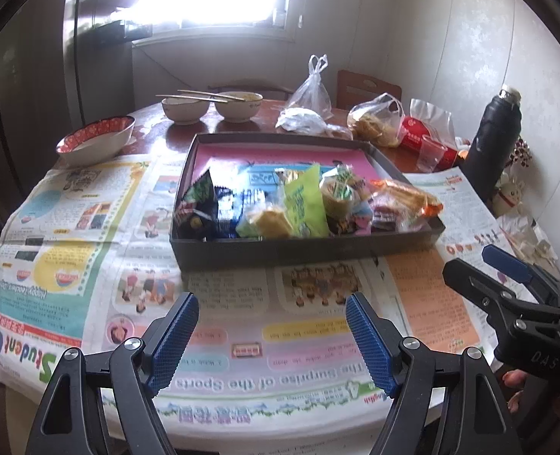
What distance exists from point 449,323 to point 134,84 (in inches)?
61.25

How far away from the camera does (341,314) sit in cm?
18.9

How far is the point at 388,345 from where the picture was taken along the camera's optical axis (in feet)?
0.237

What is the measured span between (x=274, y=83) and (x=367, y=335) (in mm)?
1387

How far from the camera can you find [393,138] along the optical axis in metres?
0.495

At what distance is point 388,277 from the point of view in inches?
8.83

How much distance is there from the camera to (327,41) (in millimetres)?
1033

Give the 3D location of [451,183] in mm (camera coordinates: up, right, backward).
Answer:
(98, 375, -408)

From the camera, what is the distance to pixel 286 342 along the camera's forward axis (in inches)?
6.49

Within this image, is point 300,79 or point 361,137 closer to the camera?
point 361,137

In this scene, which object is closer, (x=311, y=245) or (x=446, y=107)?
(x=311, y=245)

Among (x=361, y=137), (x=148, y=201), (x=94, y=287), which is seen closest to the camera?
(x=94, y=287)

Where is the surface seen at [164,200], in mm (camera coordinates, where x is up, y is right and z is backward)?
(34, -141, -264)

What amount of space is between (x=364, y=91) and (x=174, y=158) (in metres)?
1.182

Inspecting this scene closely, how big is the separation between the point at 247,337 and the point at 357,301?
0.322ft

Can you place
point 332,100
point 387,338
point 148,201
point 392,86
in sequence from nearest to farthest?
point 387,338, point 148,201, point 392,86, point 332,100

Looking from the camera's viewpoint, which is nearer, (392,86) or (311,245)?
(311,245)

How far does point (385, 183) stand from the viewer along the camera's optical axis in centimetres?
29.2

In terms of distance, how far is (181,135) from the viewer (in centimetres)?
41.8

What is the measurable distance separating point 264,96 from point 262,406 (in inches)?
54.21

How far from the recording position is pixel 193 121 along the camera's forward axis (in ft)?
1.521

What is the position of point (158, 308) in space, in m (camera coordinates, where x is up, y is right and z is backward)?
(-0.066, -0.100, -0.167)

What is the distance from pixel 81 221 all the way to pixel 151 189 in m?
0.105
